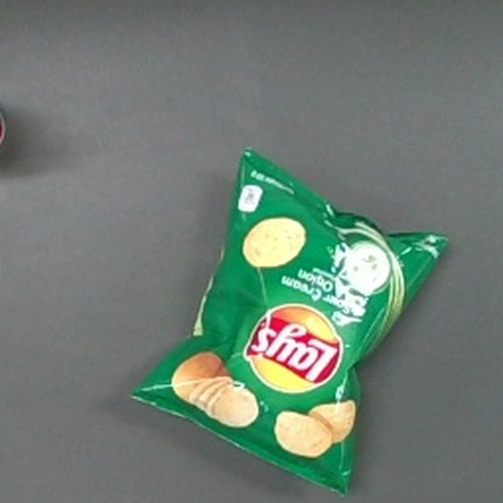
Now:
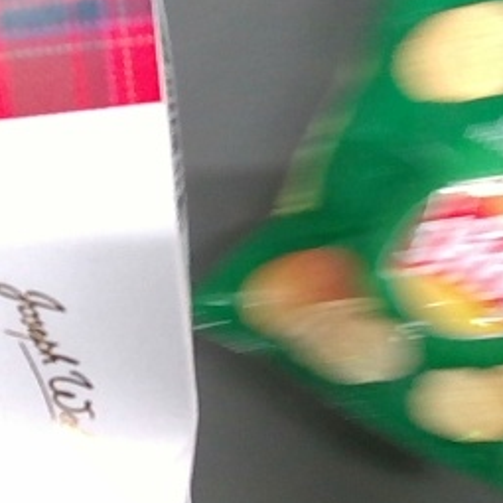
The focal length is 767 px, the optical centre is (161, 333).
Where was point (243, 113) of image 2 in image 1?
[161, 279]
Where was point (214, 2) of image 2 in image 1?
[138, 222]
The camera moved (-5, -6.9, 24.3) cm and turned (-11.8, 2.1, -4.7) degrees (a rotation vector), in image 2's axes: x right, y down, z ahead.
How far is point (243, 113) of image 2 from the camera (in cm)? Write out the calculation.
Match in image 1: (161, 279)
Lens distortion: small
With the camera's turn undone = (161, 279) rotated by (11.8, -2.1, 4.7) degrees = (144, 115)
Shift in x = 144 - 243 = -99 px
Pixels from centre = 144 - 161 = -17 px
Depth = (focal length * move right - pixels from centre * move ahead) / shift = (767 * (-5) - (-17) * 24.3) / (-99) = (-3835 - (-413.1)) / (-99) = -3421.9 / (-99) = 34.6 cm
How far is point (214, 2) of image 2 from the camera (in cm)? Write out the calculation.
Match in image 1: (138, 222)
Lens distortion: small
With the camera's turn undone = (138, 222) rotated by (11.8, -2.1, 4.7) degrees = (124, 50)
Shift in x = 124 - 214 = -90 px
Pixels from centre = 124 - 161 = -37 px
Depth = (focal length * move right - pixels from centre * move ahead) / shift = (767 * (-5) - (-37) * 24.3) / (-90) = (-3835 - (-899.1)) / (-90) = -2935.9 / (-90) = 32.6 cm
